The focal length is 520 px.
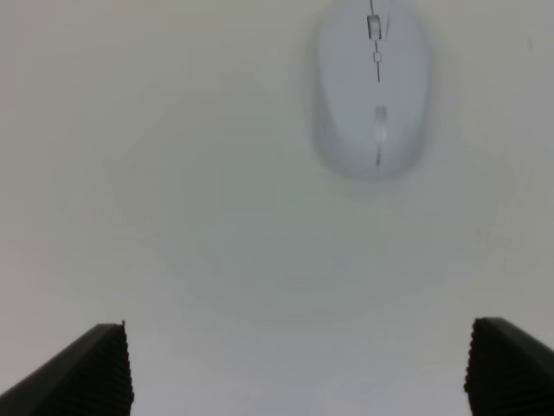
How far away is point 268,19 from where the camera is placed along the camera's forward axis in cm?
28.7

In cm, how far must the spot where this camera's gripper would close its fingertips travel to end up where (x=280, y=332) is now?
15.4

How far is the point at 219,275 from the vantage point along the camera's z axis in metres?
0.27

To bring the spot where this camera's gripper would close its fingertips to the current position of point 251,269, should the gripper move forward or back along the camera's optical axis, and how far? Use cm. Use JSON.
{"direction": "forward", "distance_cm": 15.1}

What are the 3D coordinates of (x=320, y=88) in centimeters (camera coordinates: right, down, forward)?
(2.1, -6.5, 28.0)

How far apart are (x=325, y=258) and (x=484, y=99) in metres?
0.12

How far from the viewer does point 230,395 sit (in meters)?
0.27

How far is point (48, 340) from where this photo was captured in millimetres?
267

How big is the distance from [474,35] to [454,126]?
0.174ft

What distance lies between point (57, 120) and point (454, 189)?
0.21 meters

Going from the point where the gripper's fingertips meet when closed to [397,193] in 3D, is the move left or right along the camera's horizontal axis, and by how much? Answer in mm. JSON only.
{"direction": "right", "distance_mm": 58}

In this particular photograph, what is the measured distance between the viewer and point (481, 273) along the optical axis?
282 mm

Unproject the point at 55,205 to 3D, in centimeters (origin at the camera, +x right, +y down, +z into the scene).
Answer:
(-11.5, -0.3, 27.0)

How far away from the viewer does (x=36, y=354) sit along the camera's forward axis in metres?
0.27

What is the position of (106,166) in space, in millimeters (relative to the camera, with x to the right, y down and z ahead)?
(-91, -23, 273)

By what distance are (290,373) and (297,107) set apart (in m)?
0.14

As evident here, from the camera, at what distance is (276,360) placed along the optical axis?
0.27 meters

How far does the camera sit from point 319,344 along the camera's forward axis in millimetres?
275

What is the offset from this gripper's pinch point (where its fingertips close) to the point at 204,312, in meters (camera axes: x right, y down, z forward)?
(-0.043, 0.022, 0.148)

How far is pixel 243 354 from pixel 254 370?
0.01m

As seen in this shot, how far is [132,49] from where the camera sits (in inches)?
10.90

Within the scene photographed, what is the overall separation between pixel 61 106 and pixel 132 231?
7.4 cm
